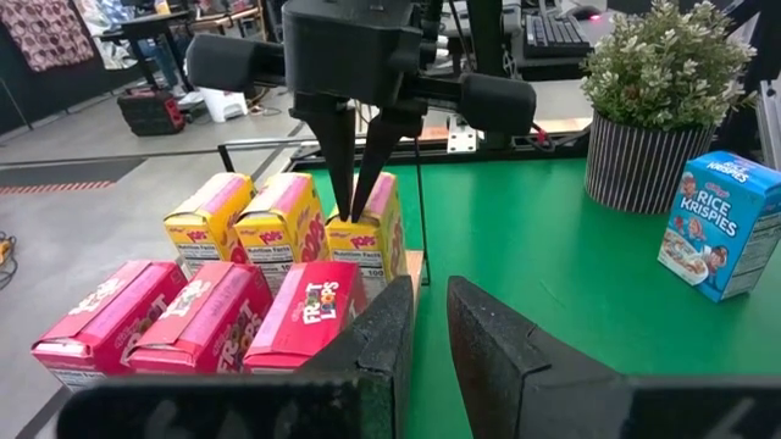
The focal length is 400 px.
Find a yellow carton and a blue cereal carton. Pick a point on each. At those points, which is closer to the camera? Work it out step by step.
Yellow carton: at (281, 226), depth ≈ 28.3 cm
Blue cereal carton: at (723, 233), depth ≈ 34.9 cm
Compare the depths: 28.3 < 34.9
Answer: yellow carton
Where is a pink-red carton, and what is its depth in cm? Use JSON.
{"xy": [321, 296], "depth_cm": 20.9}
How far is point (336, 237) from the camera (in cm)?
27.2
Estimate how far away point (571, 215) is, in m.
0.52
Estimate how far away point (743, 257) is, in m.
0.34
